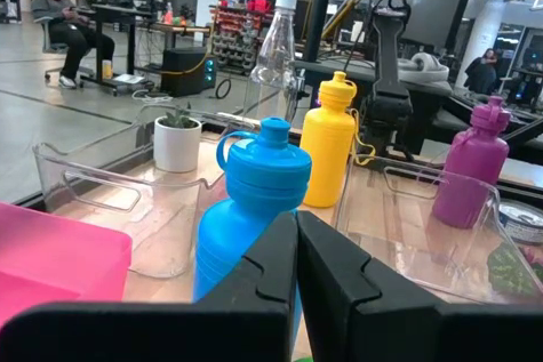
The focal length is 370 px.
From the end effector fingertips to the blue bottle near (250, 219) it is 8.7 cm.
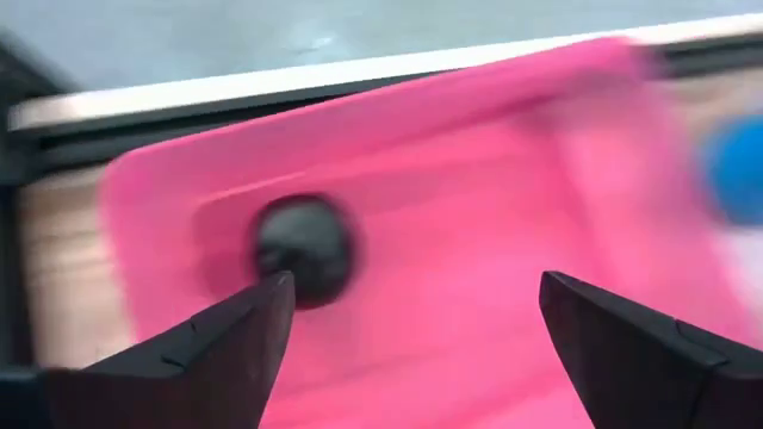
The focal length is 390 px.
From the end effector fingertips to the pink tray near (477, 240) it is 13.0 cm.
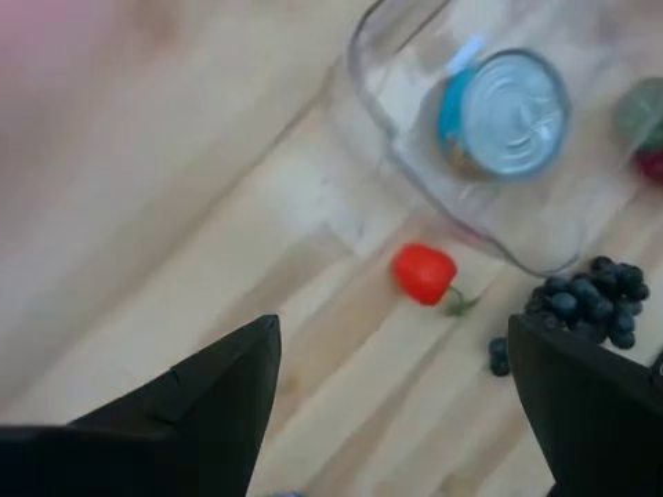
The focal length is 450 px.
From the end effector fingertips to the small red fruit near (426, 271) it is 19.6 cm.
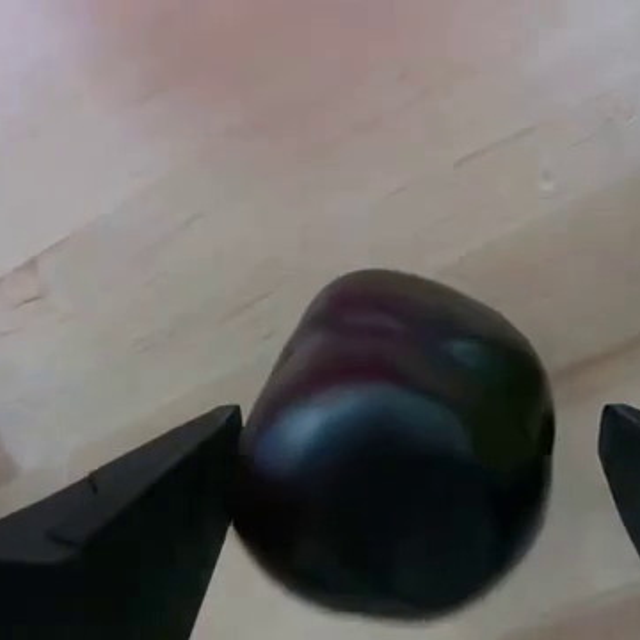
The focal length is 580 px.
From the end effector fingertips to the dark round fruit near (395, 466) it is 3.3 cm.
